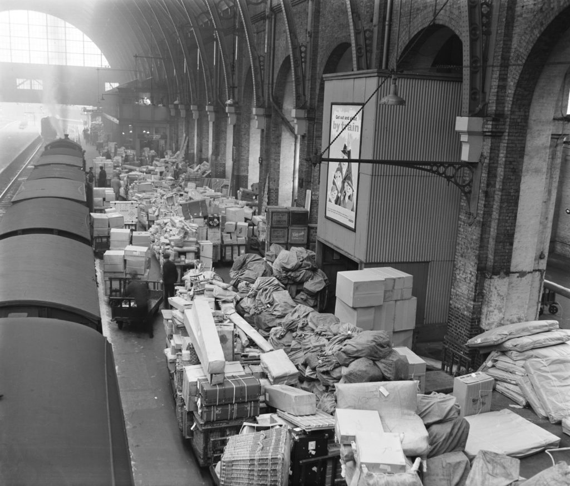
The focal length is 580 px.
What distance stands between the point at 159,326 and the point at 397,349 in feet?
16.5

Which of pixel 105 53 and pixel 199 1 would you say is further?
pixel 105 53

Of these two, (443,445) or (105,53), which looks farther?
(105,53)

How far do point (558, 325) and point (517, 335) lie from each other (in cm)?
73

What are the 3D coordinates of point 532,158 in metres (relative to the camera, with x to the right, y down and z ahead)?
(3.93, -1.34, 9.24)

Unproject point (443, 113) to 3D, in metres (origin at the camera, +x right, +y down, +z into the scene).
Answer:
(2.77, -2.26, 10.16)

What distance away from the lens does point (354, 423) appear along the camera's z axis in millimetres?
5566

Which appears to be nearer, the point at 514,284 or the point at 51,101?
the point at 514,284

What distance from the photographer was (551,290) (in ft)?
39.1

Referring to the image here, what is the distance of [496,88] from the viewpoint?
894 cm

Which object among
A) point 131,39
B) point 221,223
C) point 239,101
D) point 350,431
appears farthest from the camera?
point 131,39

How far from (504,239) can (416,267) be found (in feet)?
5.64

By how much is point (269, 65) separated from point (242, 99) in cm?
455

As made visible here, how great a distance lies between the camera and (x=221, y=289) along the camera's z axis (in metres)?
10.7

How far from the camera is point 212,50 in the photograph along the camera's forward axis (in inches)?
1153

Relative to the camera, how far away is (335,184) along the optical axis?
11.6 meters

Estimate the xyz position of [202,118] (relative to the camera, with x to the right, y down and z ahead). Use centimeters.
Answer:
(-456, -693, 3228)

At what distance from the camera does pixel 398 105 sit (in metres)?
9.62

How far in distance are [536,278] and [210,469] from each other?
21.0 feet

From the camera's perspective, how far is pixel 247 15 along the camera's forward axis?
1984cm

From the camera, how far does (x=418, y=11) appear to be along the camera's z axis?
1091 cm

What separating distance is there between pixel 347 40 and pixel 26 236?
8.93m

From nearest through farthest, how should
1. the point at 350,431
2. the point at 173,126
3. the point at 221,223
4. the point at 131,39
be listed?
1. the point at 350,431
2. the point at 221,223
3. the point at 173,126
4. the point at 131,39
